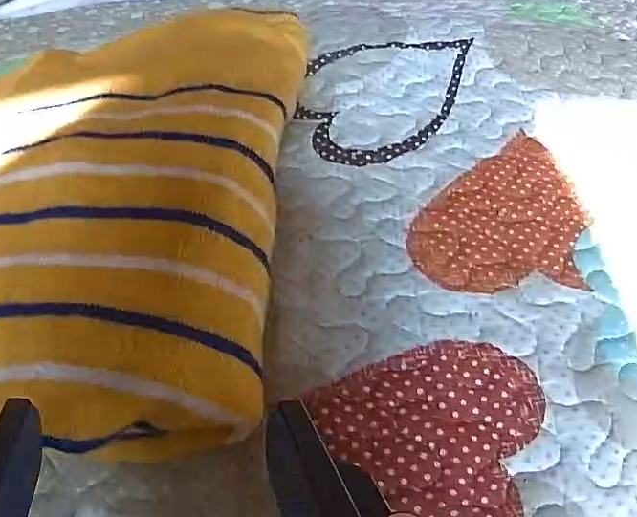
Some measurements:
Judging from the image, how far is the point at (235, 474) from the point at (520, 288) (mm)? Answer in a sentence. The vector from the point at (235, 474) to the point at (520, 288) has a length of 134 millimeters.
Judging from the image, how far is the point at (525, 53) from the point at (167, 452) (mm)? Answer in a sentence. The vector from the point at (525, 53) to the point at (167, 452) has a length of 300 millimeters.
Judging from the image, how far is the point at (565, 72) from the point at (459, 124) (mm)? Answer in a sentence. The vector from the point at (565, 72) to the point at (459, 124) has a length of 85 millimeters.
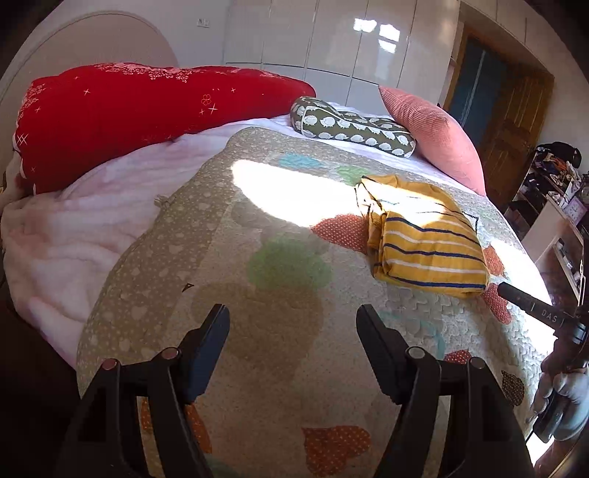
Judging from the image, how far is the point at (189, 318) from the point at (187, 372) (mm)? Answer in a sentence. The vector from the point at (189, 318) to the point at (187, 372) has a length of 130 millimeters.
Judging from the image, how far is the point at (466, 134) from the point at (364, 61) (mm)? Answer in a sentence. The vector from the point at (466, 134) to the point at (364, 61) has a length of 1866 millimeters.
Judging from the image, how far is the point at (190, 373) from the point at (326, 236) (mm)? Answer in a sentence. The vector from the point at (190, 373) to the point at (326, 236) has a length of 264 millimeters.
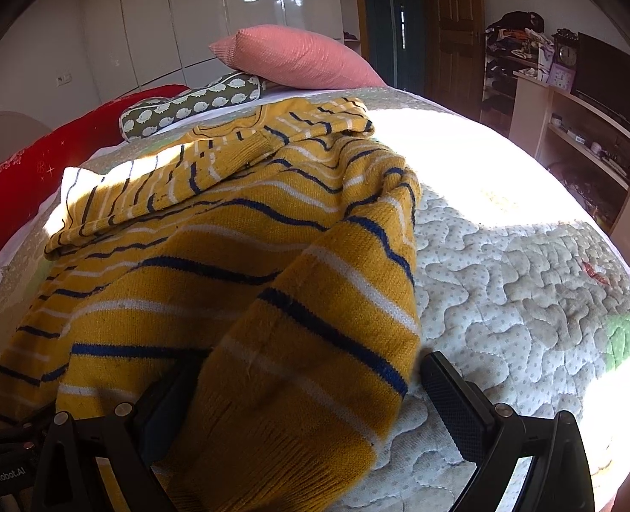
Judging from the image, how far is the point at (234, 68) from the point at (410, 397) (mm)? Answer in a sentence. The vector from the point at (234, 68) to the point at (410, 397) has a length of 819 millimeters.
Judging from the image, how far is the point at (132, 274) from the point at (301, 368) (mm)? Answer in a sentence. The vector from the point at (132, 274) to the point at (301, 368) has a length of 84 millimeters.
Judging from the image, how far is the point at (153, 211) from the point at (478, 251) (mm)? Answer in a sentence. The vector from the point at (153, 211) to the point at (478, 251) has a length of 261 millimeters.
